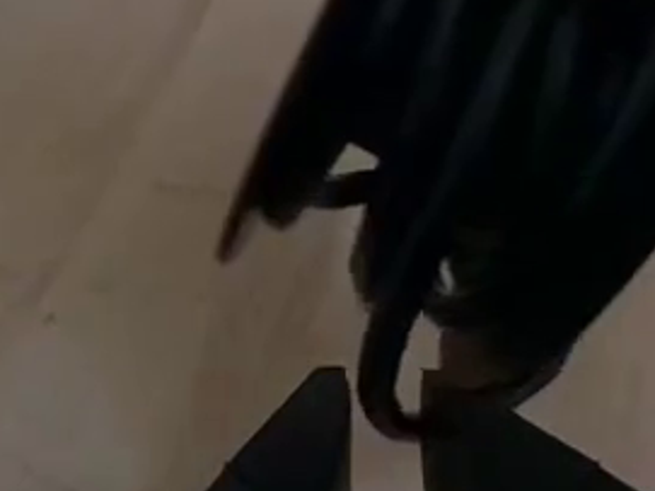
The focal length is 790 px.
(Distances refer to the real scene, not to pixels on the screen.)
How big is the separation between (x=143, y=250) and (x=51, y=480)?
41 millimetres

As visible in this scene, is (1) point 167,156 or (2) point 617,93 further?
(1) point 167,156

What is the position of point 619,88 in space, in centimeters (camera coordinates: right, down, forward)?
(2.9, -1.6, 8.0)

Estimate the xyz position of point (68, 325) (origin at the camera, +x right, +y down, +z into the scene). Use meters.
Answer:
(-0.042, 0.013, 0.125)

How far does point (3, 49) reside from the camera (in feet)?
0.46

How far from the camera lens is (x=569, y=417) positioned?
0.15 m

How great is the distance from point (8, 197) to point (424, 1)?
0.270 feet

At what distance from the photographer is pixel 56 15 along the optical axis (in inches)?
5.84

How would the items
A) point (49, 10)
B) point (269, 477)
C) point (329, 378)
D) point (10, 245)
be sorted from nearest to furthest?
1. point (269, 477)
2. point (329, 378)
3. point (10, 245)
4. point (49, 10)

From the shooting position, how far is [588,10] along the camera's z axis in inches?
3.18

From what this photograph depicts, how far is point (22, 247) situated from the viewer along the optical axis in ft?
0.42

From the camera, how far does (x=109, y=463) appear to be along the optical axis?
11.8cm

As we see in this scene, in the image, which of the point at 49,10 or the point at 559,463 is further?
the point at 49,10

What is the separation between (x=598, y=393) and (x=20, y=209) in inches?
4.59

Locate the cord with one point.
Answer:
(380, 378)

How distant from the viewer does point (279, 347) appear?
0.14 m

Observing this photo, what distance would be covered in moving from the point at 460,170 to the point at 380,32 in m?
0.02

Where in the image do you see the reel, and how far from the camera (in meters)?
(574, 47), 0.080 meters

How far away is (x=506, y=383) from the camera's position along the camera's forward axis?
3.62 inches
